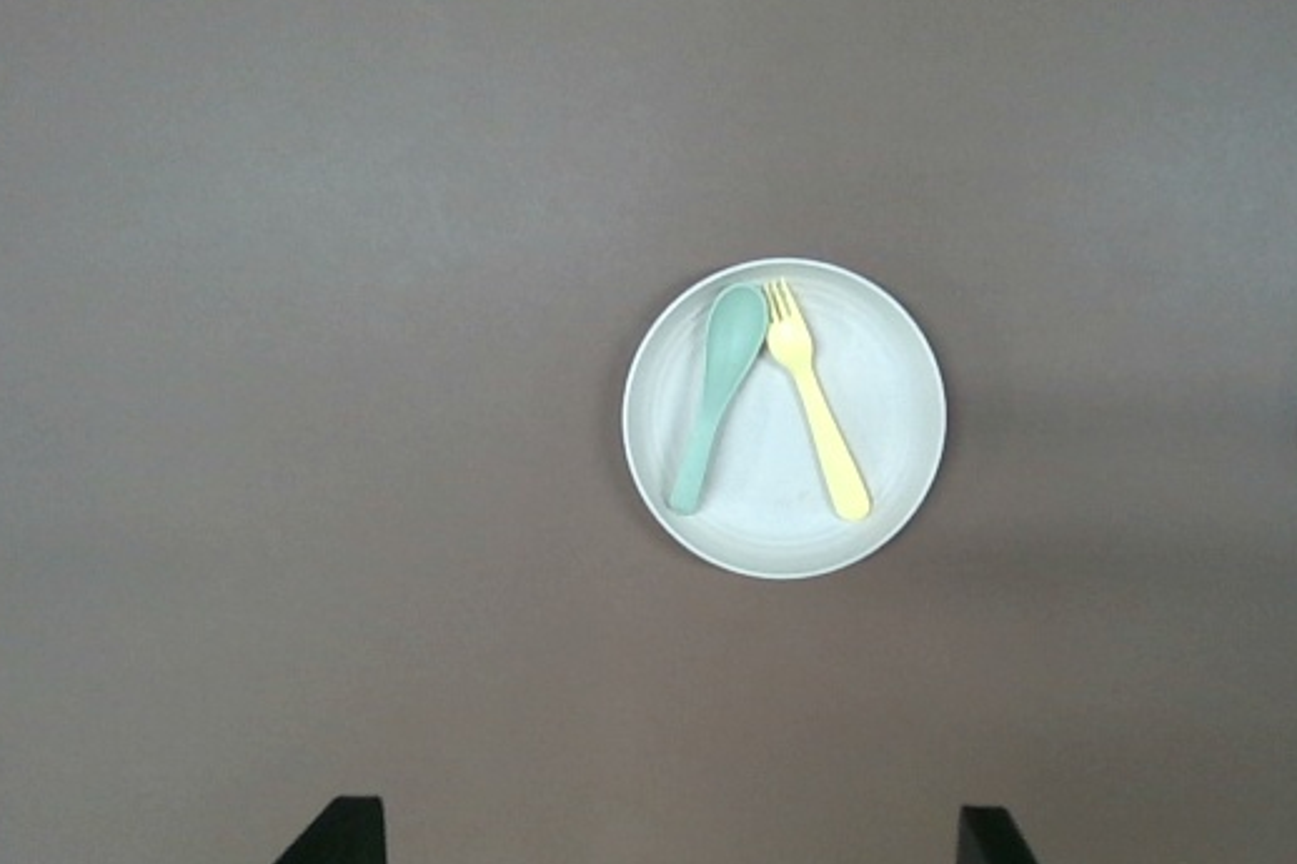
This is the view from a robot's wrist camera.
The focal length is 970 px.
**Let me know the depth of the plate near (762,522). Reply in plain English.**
Depth: 63.2 centimeters.

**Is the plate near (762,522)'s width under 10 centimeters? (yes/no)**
No.

